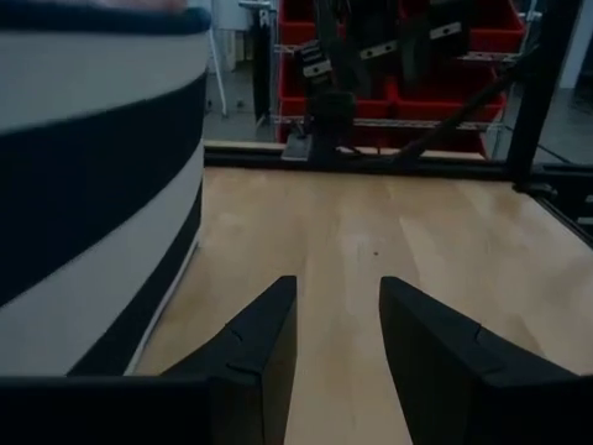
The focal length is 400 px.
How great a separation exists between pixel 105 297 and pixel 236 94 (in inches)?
181.97

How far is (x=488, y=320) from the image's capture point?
0.375 metres

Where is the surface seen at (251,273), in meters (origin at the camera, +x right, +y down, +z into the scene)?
(-0.049, 0.056, 0.441)

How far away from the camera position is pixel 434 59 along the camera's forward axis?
16.67 inches

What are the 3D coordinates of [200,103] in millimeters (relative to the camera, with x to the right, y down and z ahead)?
(-78, -98, 331)

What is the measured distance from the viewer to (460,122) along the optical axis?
707 mm

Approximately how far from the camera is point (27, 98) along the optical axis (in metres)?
0.134

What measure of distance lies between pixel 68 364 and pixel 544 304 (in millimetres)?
418

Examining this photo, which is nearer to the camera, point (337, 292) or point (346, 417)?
point (346, 417)

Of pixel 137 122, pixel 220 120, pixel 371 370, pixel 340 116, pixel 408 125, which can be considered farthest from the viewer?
pixel 220 120

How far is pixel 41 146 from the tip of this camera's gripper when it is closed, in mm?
120

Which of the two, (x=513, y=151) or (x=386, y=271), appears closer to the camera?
(x=386, y=271)

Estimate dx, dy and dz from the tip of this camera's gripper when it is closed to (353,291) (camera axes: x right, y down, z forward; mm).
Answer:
(47, 51, 306)

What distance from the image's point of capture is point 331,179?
71.0cm

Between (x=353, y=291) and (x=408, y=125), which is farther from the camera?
(x=408, y=125)

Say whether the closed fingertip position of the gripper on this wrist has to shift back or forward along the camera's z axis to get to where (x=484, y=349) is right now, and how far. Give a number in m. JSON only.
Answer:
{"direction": "back", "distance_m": 0.043}

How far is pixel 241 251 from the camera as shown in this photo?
18.98 inches

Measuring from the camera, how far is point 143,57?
191mm

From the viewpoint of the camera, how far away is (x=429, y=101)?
1986 millimetres

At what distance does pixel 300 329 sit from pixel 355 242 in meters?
0.178

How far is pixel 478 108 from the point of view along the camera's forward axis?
685 millimetres

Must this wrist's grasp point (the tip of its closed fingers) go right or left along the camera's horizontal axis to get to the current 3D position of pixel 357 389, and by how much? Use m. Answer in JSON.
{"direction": "right", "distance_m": 0.033}

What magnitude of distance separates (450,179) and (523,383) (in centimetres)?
72.5

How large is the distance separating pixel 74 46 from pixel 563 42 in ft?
2.355

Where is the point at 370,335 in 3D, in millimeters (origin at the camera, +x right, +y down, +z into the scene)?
(66, 101, 353)

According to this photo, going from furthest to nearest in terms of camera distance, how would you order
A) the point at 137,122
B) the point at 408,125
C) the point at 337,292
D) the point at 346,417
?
the point at 408,125, the point at 337,292, the point at 346,417, the point at 137,122
